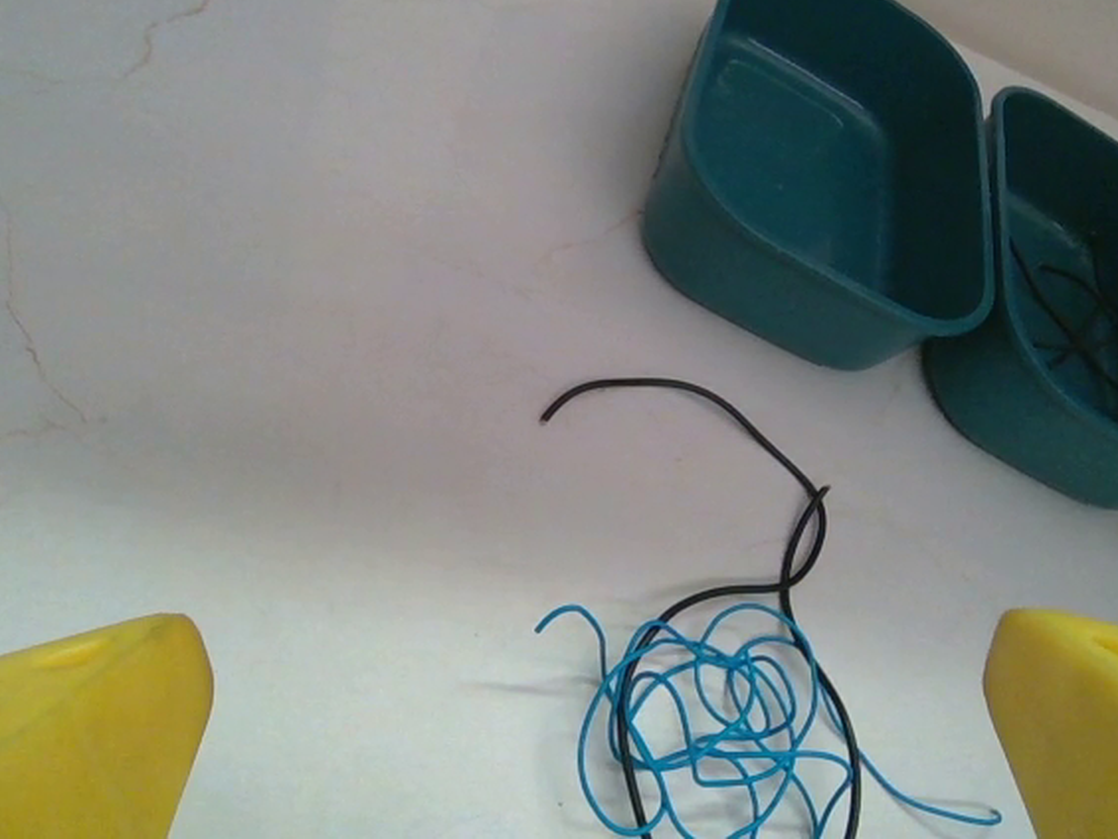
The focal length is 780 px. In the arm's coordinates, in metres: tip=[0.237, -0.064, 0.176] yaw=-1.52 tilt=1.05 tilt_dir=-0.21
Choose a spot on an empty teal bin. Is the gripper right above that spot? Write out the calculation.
Empty teal bin: pixel (820, 147)
Spot straight below the gripper: (360, 760)
Gap right in the image ≈ 0.220 m
Gap up in the image ≈ 0.331 m
Image right, in the arm's axes = (cos(yaw), sin(yaw)) = (cos(-1.52), sin(-1.52)) = (0.051, -0.999)
Image up, in the arm's axes = (-sin(yaw), cos(yaw)) = (0.999, 0.051)
Move = gap right · image right + gap up · image up = 0.220 · (0.051, -0.999) + 0.331 · (0.999, 0.051) = (0.342, -0.203) m
New position = tip + move = (0.237, -0.064) + (0.342, -0.203) = (0.579, -0.267) m
Length of the move = √(0.342² + (-0.203)²) = 0.398 m
Lined up (within 0.02 m)? 0.398 ≥ 0.02, so no
